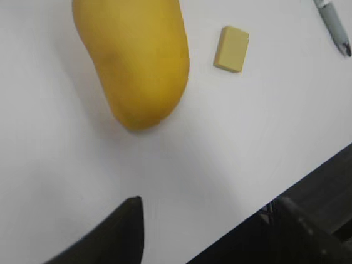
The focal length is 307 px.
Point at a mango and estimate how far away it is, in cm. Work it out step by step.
Pixel: (133, 60)
Edge pixels: (95, 66), (187, 46)
Size in the image = sqrt((187 - 95)**2 + (66 - 46)**2) = 94 px
Physical size ~ 5.8 cm
Distance from the camera = focal length * physical size / size in the image = 307 * 5.8 / 94 = 18.9 cm
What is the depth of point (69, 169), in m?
0.210
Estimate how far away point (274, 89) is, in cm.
26.8
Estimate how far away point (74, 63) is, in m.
0.208
